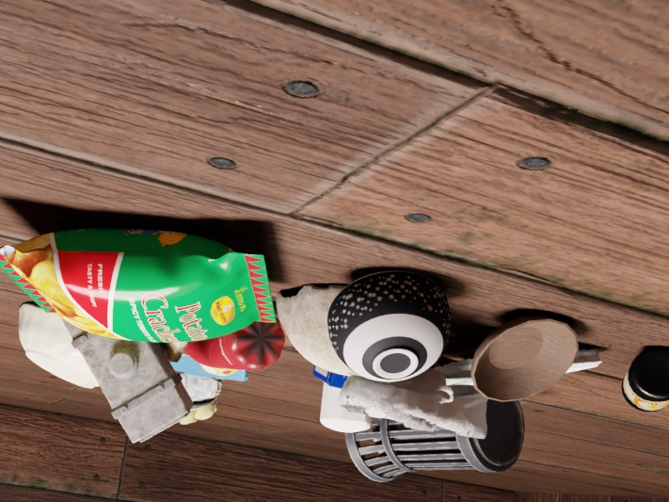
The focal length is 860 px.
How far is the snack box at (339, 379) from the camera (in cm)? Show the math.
Opposite edges: (313, 376), (469, 373)
Physical span ≈ 21.2 cm
Apparent span = sqrt((469 - 313)^2 + (376 - 373)^2) = 156 px
Distance from the camera = focal length * physical span / apparent span = 860 * 21.2 / 156 = 116.9 cm
